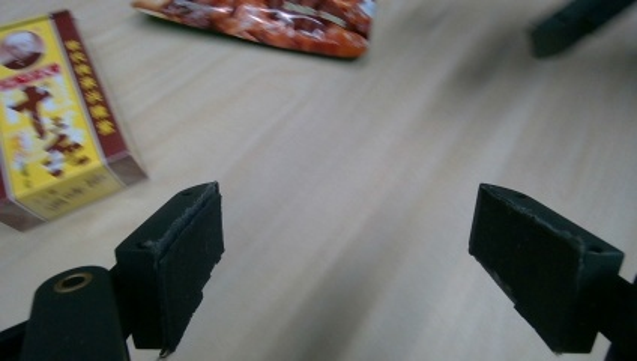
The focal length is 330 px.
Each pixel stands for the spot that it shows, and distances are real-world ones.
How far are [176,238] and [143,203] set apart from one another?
10.5cm

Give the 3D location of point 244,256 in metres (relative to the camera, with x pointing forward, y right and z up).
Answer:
(0.149, -0.033, -0.035)

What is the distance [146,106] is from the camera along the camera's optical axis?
0.188 meters

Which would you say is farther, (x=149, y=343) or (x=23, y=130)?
(x=23, y=130)

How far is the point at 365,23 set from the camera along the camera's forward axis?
0.758ft

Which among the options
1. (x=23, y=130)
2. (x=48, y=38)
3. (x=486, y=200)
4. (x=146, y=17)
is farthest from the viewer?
(x=146, y=17)

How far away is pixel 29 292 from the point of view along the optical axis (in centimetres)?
13.6

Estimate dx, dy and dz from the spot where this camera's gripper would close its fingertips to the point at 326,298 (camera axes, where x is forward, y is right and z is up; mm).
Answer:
(29, -6, -45)

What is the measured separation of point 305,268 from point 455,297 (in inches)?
2.70

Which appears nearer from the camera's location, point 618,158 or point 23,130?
point 23,130

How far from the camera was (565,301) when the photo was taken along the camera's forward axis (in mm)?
64

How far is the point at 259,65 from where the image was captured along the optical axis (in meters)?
0.209

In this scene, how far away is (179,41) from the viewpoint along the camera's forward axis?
0.711 ft

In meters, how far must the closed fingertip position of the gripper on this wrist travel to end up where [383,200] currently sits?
0.059

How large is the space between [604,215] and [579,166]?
0.101ft

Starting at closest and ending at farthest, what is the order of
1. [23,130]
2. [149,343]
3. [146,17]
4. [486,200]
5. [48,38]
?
[149,343]
[486,200]
[23,130]
[48,38]
[146,17]

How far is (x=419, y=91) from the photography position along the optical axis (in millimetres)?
207

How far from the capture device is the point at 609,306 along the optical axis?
0.201 ft

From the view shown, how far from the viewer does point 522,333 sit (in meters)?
0.140

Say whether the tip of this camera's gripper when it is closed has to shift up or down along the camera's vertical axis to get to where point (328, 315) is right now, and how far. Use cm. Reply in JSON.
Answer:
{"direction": "down", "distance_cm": 5.1}

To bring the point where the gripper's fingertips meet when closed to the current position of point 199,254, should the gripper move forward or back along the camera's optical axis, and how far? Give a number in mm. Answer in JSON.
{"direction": "back", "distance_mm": 34}

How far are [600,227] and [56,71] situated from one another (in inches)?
11.49

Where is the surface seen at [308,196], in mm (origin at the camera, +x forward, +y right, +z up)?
(165, -4, -8)

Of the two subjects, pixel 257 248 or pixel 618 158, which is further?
pixel 618 158

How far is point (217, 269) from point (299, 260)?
3.7 centimetres

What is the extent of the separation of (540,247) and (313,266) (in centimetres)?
9.6

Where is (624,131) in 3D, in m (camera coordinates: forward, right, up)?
(0.202, 0.192, 0.030)
